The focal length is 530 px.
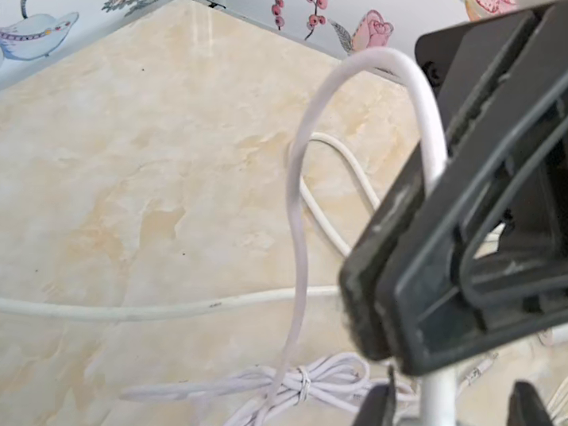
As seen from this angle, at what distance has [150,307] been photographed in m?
0.431

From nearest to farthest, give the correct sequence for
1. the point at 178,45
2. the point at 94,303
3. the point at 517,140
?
1. the point at 517,140
2. the point at 94,303
3. the point at 178,45

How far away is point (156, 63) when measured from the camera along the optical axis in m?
0.627

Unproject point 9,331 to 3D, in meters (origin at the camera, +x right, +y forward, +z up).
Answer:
(-0.161, 0.427, -0.063)

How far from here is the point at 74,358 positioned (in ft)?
1.354

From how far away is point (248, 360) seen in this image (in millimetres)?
406

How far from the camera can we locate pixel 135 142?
54.4cm

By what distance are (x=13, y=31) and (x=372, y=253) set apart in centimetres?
62.3

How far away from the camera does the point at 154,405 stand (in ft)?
1.284

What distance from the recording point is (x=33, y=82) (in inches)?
23.49

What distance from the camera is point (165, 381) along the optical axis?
0.400 meters

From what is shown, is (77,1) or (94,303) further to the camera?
(77,1)

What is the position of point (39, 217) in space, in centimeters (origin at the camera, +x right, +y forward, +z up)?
(-17.2, 48.7, 0.3)

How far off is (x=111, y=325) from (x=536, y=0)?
371 millimetres

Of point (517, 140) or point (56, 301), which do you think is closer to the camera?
point (517, 140)

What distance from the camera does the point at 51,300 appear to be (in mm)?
441

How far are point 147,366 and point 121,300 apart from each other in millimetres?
54

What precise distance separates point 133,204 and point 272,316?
5.96 inches

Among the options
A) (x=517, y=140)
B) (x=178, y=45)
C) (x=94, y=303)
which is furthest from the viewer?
(x=178, y=45)

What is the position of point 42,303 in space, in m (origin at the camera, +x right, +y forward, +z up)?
(-0.149, 0.440, -0.050)

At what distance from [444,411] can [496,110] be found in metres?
0.044

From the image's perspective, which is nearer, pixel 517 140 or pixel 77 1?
pixel 517 140

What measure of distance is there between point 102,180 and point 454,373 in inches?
18.36
